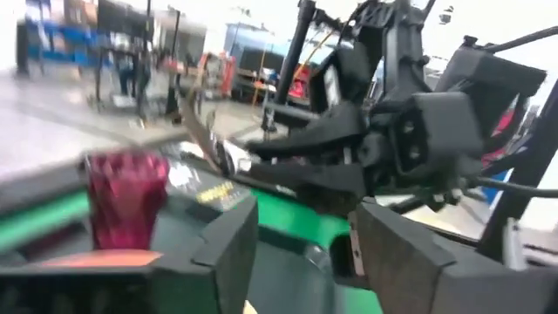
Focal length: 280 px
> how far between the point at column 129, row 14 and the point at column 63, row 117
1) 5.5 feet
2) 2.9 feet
1)
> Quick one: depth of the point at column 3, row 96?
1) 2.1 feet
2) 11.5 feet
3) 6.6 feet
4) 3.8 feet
2)
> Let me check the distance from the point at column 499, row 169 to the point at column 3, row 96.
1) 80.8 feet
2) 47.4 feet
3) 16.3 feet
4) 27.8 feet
3)
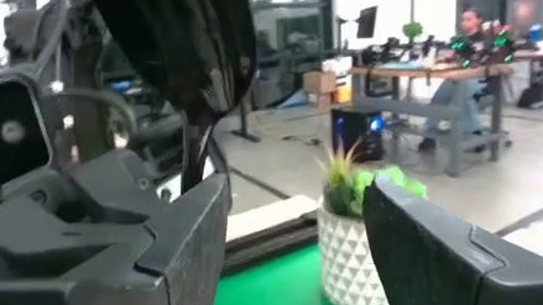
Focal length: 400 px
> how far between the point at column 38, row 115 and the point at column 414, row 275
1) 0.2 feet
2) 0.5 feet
2)
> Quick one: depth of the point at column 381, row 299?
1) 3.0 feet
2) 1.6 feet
2)
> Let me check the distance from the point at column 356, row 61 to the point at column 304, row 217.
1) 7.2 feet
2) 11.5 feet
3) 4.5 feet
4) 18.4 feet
2)
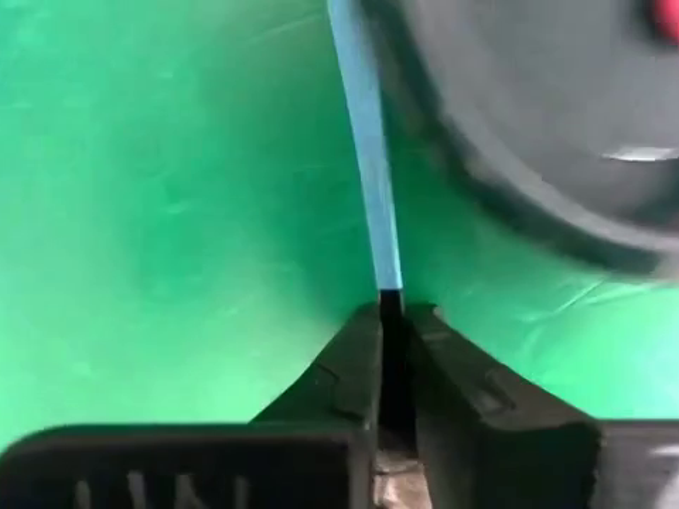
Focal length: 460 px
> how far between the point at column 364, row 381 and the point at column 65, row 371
0.3 feet.
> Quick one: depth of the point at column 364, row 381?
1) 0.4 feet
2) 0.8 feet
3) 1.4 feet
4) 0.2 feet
4)
